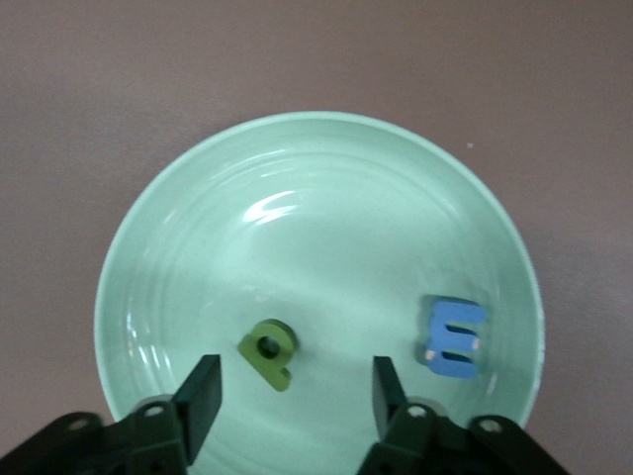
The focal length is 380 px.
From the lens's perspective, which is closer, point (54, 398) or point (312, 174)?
point (312, 174)

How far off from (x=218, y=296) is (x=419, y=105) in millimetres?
136

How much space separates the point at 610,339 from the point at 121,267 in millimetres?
240

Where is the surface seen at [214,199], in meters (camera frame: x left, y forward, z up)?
(0.050, 0.180, 0.020)

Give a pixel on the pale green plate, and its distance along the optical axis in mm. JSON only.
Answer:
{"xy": [197, 197], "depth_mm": 178}

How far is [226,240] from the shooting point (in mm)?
187

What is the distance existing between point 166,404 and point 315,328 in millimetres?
86

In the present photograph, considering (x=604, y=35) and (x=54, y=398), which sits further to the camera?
(x=54, y=398)

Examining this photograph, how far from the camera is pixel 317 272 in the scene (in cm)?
18.8

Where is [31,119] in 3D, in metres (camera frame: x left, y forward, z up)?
(0.146, 0.192, 0.062)

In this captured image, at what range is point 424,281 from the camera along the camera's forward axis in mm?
186

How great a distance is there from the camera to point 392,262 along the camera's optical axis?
0.186 m

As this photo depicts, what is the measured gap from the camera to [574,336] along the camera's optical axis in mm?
191

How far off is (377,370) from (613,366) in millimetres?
136

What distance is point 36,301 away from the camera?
0.200 meters

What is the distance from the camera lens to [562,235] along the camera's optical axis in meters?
0.187

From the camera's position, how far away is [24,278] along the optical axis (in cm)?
19.9
